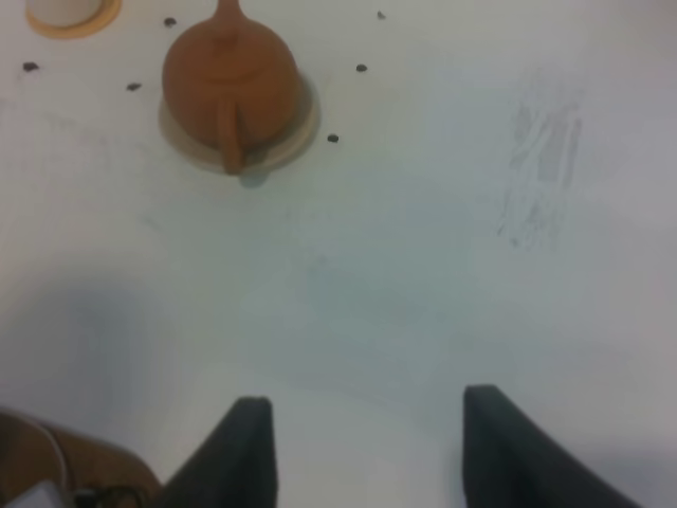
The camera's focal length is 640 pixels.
1. Give me the range from the camera to the spot at (x=629, y=392). I need it in cm. Round it.
around 36 cm
2. Give me the range from the camera to the spot at (x=357, y=423). I need it in cm. Round it.
around 35 cm
3. Give me the range from the camera to the spot at (x=474, y=298). I need it in cm. Round it.
around 39 cm
4. Give me the range from the camera to the spot at (x=202, y=372). I need it in cm. Round it.
around 36 cm
5. Give me the range from the camera to the spot at (x=564, y=75). I need it in cm. Round it.
around 48 cm
